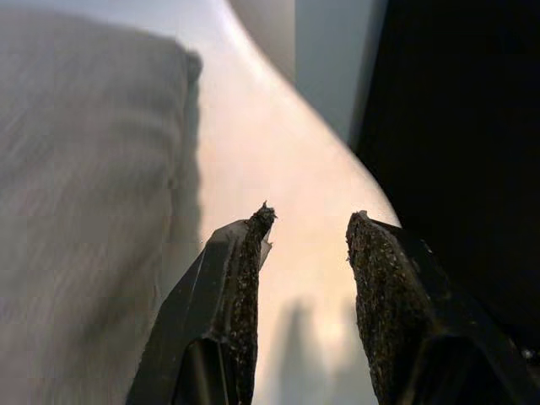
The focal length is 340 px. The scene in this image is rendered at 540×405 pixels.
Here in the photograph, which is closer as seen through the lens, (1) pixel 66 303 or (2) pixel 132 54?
(1) pixel 66 303

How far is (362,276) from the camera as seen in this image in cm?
9.4

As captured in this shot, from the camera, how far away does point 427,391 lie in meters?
0.06

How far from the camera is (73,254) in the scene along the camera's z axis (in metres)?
0.13

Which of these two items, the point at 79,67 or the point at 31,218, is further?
the point at 79,67

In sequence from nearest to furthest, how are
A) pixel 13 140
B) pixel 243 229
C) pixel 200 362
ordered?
pixel 200 362, pixel 243 229, pixel 13 140

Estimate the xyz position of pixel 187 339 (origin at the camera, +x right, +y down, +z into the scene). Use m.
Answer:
(-0.015, 0.025, 0.061)

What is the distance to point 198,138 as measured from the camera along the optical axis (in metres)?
0.26

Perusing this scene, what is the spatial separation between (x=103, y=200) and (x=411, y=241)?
0.13 meters

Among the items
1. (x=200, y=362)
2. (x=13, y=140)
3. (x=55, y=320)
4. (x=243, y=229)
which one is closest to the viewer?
(x=200, y=362)

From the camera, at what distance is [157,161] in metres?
0.20

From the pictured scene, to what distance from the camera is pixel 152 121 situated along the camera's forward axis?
0.705 feet

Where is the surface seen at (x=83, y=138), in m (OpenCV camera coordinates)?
(-0.094, -0.030, 0.173)

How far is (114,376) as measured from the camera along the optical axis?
4.85 inches

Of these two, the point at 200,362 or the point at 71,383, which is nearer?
the point at 200,362

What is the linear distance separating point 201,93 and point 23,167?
0.16 meters

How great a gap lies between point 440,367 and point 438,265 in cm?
2.1

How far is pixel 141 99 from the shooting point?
219mm

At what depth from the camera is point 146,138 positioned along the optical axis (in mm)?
200

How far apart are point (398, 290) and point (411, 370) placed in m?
0.02

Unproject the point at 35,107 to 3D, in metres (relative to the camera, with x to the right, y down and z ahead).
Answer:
(-0.121, -0.047, 0.178)
